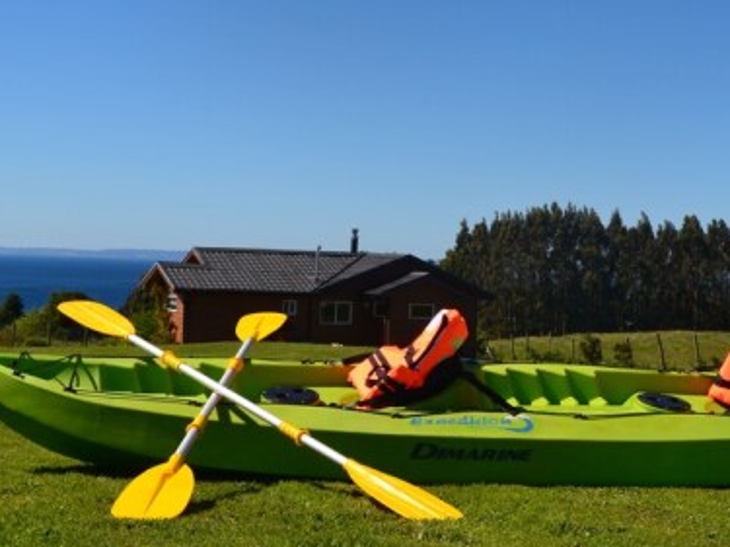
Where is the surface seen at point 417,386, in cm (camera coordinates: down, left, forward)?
(99, -46, 888)

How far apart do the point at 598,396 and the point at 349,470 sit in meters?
3.92

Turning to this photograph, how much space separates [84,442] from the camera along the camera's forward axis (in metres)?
7.99

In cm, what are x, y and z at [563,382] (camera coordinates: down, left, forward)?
(114, -207, 1044)

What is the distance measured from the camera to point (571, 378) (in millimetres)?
10451

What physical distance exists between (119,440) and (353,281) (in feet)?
89.4

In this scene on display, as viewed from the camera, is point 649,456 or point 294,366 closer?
point 649,456

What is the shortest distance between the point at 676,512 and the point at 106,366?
5.30m

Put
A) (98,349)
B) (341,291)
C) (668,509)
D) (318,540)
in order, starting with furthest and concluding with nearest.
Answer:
1. (341,291)
2. (98,349)
3. (668,509)
4. (318,540)

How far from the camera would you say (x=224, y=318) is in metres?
34.7

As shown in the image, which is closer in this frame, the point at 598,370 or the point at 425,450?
the point at 425,450

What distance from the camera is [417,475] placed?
26.0ft

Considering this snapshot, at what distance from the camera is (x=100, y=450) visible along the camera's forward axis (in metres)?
8.04

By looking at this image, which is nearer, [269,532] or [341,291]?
[269,532]

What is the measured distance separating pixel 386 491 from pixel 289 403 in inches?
78.3

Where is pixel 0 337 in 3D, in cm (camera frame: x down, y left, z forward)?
(199, 1116, 3179)

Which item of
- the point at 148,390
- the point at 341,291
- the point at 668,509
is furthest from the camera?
the point at 341,291

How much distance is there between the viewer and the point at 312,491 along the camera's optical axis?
7.54m

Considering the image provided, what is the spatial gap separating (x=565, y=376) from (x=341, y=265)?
26.8 metres

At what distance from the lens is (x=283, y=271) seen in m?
35.9

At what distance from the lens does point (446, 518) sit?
6.75 metres

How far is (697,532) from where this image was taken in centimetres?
672

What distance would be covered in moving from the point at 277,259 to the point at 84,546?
102 ft
